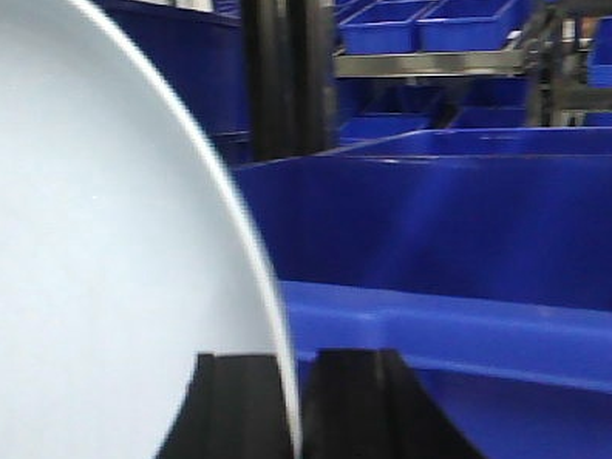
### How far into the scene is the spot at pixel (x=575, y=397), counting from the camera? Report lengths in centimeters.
22.5cm.

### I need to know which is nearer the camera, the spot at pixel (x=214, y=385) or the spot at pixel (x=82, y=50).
The spot at pixel (x=214, y=385).

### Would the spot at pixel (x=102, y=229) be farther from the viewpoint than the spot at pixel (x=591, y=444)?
Nope.

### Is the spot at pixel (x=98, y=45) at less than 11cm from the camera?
Nope.

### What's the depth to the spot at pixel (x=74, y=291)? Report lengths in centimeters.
15.2cm.

